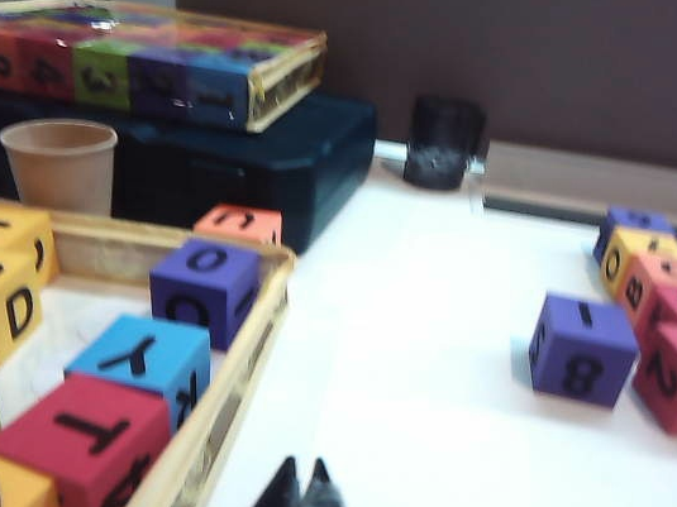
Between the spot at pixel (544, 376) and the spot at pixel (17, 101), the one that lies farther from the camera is the spot at pixel (17, 101).
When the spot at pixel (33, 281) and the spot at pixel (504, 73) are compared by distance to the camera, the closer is the spot at pixel (33, 281).
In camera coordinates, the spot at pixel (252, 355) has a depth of 13.8 inches.
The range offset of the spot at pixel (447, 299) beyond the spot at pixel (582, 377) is 4.2 inches.
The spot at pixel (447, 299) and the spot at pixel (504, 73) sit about 13.8 inches from each other.
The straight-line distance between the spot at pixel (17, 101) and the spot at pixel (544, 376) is 18.9 inches.
